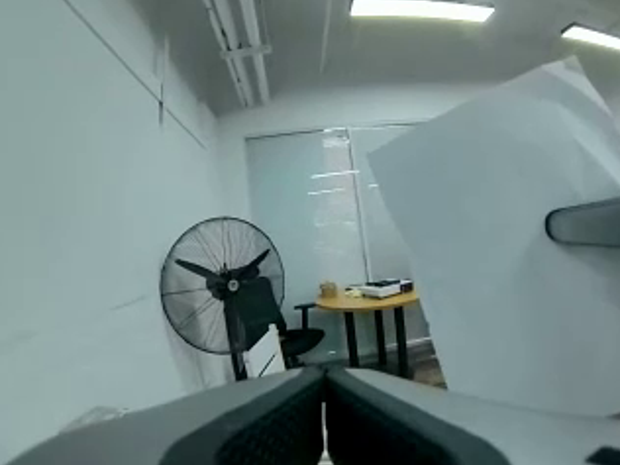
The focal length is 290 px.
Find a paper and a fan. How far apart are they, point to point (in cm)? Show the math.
Paper: pixel (538, 322), depth ≈ 19.3 cm
Fan: pixel (224, 256), depth ≈ 169.8 cm
Offset across the image ≈ 75.6 cm
Depth offset = 169.8 − 19.3 = 150.5 cm
Straight-line distance = √(offset across the image² + depth offset²) = √(75.6² + 150.5²) = 168.4 cm
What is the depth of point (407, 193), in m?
0.249
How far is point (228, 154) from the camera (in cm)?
297.5
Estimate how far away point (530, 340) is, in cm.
19.4
